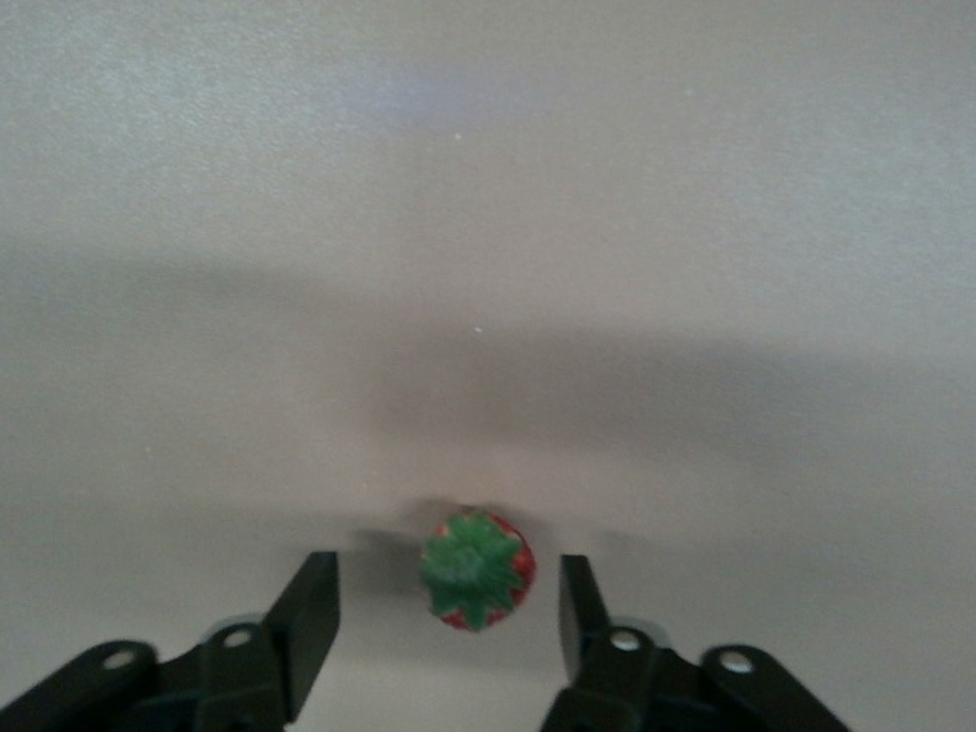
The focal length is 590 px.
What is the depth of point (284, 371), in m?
0.163
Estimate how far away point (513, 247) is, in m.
0.159
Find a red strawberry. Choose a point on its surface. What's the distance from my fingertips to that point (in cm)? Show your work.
Where the fingertips would meet: pixel (453, 583), depth ≈ 16.4 cm
Red strawberry: pixel (476, 563), depth ≈ 15.9 cm
Ahead = object depth - fingertip depth = 15.9 - 16.4 = -0.5 cm
Right of the fingertips ≈ 0.7 cm
Down from the fingertips ≈ -0.7 cm
Straight-line distance = sqrt(ahead^2 + right^2 + down^2) = sqrt((-0.5)^2 + 0.7^2 + (-0.7)^2) = 1.1 cm
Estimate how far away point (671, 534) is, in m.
0.179
